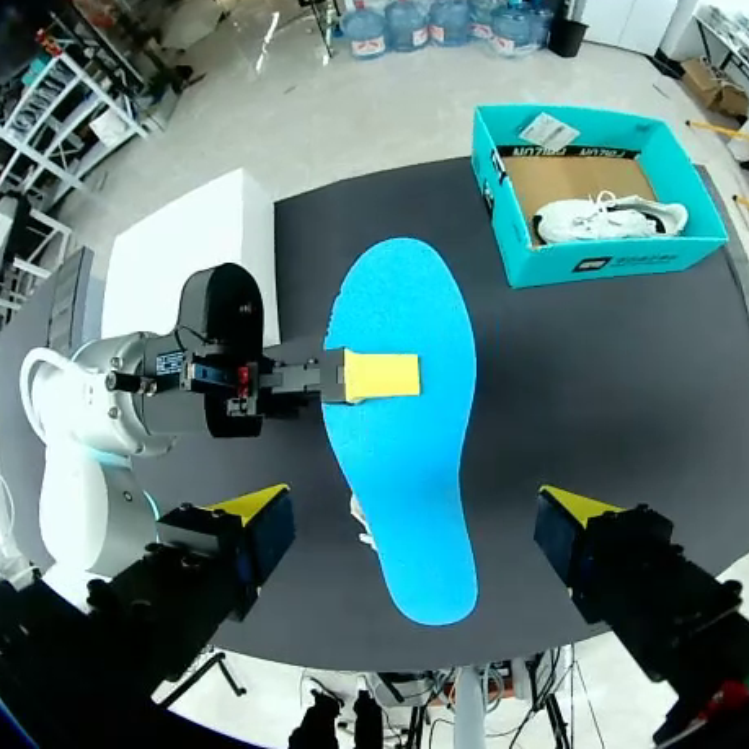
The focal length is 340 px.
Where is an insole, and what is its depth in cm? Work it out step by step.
Position in the image: (400, 304)
Endpoints: (327, 432), (465, 431)
Apparent size = √((465 - 327)² + (432 - 431)²) = 138 px
True size ≈ 7.7 cm
Distance = focal length × true size / apparent size = 340 × 7.7 / 138 = 19.0 cm
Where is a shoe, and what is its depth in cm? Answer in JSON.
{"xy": [604, 217], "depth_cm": 45.3}
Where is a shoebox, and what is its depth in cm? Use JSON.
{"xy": [581, 152], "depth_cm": 54.7}
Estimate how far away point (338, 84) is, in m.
1.588
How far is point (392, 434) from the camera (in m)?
0.185
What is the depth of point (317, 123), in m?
1.550
